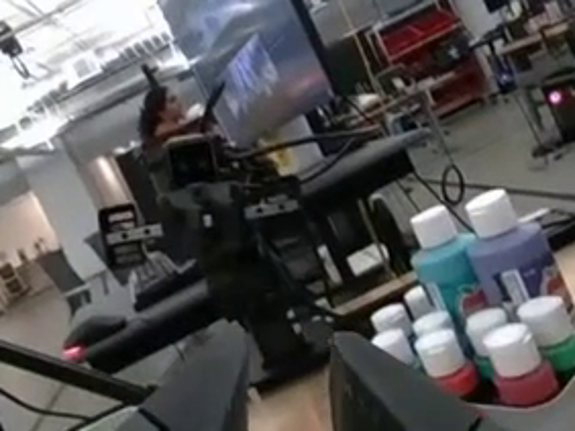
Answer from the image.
**Question:** Tell me how wide the white cap seen at (510, 344) is. [inches] Return JSON.
**Answer:** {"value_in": 1.1}

**Question:** depth from camera for the white cap seen at (510, 344)
[inches] Return JSON.
**Answer:** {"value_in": 14.9}

